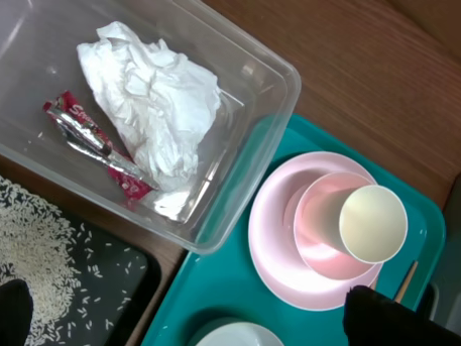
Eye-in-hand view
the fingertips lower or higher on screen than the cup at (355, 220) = lower
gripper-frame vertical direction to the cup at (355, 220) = down
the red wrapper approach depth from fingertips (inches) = 9.2
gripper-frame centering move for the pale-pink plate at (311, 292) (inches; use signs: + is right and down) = 5.7, 8.7
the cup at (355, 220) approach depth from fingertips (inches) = 8.1
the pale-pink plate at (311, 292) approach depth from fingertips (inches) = 8.9
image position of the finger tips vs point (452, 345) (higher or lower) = higher
